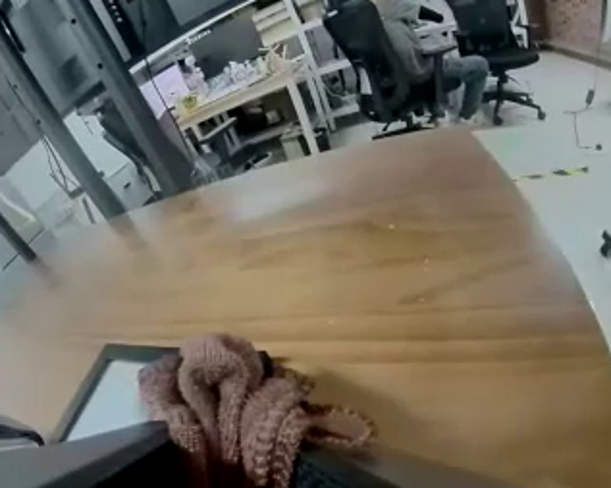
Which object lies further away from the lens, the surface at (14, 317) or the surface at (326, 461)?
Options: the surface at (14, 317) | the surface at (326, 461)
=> the surface at (14, 317)
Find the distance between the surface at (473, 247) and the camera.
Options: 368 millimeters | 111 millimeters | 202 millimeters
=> 202 millimeters
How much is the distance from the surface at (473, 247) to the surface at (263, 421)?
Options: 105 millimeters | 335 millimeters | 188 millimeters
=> 188 millimeters
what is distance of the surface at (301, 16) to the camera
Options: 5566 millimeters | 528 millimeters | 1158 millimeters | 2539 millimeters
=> 2539 millimeters
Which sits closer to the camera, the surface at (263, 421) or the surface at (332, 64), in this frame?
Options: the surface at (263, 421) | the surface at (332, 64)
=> the surface at (263, 421)
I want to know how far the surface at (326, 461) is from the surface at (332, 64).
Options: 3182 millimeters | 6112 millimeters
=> 3182 millimeters
